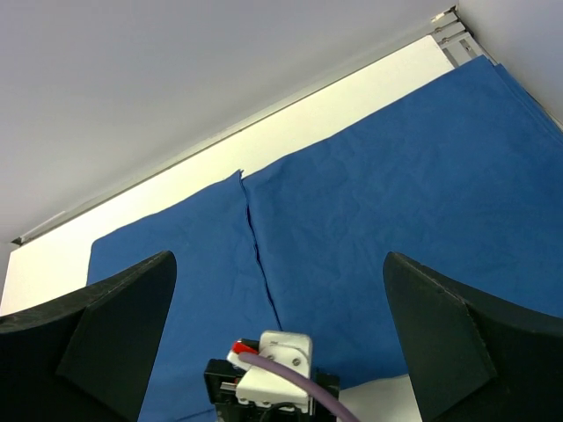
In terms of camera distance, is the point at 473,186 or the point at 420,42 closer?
the point at 473,186

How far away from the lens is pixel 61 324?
0.242ft

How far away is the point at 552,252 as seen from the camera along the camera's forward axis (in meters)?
0.390

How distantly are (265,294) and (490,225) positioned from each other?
299 mm

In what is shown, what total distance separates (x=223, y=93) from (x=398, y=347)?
0.524m

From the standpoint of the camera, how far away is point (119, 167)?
77.4 centimetres

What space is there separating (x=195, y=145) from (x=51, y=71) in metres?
0.282

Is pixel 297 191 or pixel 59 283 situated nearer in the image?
pixel 297 191

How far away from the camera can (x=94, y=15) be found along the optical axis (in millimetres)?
487

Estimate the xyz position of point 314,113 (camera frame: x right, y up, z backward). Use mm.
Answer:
(64, 175, -632)

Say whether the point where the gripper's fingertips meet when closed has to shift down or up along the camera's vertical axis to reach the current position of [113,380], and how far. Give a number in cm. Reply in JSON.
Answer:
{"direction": "down", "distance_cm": 2.9}

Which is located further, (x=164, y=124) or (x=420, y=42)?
(x=164, y=124)

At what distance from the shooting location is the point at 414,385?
11.4cm

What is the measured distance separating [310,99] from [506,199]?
1.218 ft

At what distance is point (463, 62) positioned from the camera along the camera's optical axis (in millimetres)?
561

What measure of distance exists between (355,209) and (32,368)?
47.9cm

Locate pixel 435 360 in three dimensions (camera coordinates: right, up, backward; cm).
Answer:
(4.4, -4.3, -9.7)

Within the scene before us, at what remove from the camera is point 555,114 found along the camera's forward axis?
0.475m

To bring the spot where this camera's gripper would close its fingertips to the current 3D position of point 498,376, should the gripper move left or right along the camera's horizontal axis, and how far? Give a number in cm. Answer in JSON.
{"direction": "right", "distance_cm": 4.7}

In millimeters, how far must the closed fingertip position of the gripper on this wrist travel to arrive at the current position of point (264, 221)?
357

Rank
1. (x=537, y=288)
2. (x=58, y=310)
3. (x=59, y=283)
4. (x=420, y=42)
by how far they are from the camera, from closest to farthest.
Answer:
1. (x=58, y=310)
2. (x=537, y=288)
3. (x=420, y=42)
4. (x=59, y=283)

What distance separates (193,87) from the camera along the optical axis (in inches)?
24.89

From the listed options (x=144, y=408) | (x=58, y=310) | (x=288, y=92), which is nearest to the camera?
(x=58, y=310)

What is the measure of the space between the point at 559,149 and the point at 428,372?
1.529ft

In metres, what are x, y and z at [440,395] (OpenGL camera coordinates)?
(0.045, -0.052, -0.095)

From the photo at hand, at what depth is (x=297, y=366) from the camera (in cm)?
25.7

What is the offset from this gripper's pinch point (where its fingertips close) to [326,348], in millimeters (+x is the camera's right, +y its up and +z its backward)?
(60, -150, -271)
